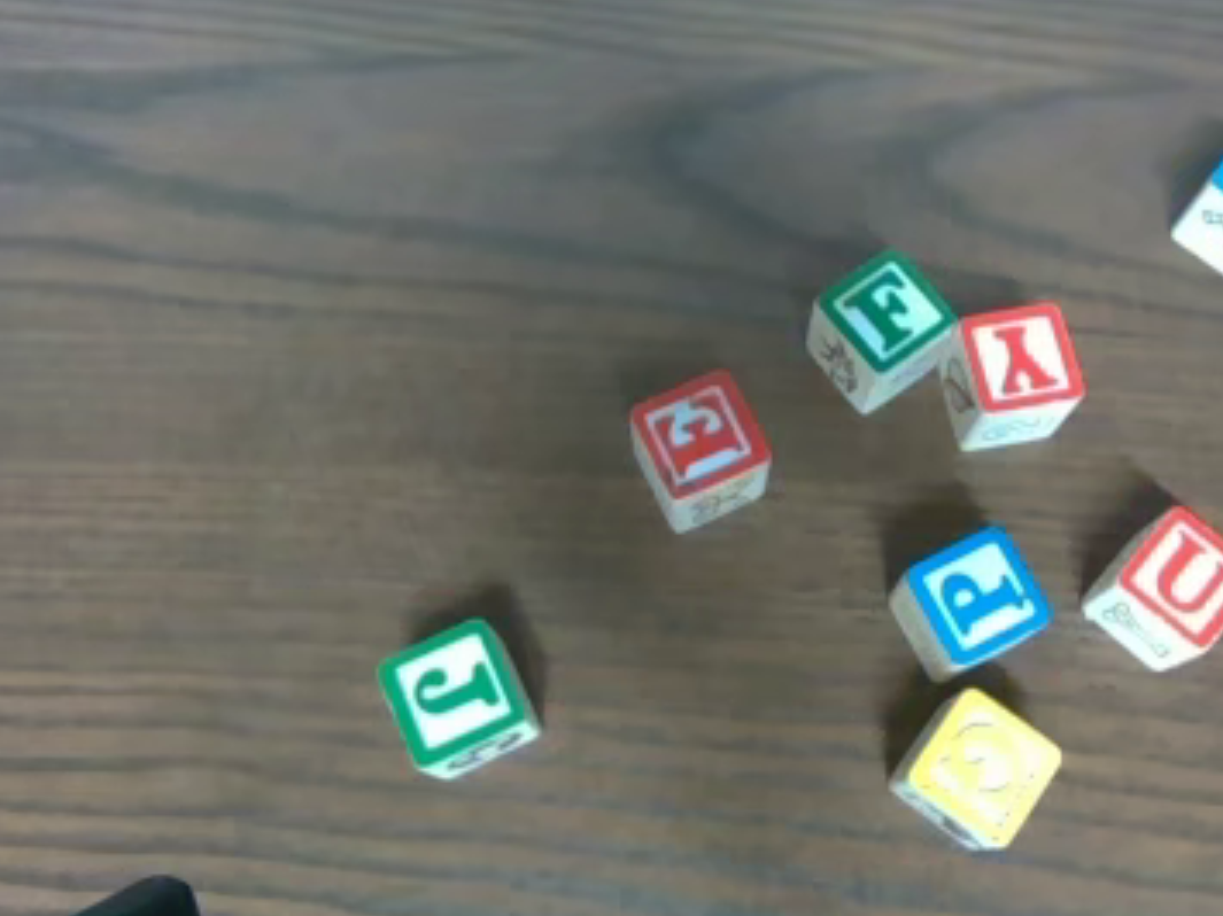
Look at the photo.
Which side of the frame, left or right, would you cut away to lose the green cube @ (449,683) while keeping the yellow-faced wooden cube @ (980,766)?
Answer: Left
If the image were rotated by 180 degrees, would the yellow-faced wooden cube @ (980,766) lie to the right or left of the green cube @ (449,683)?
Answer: Left
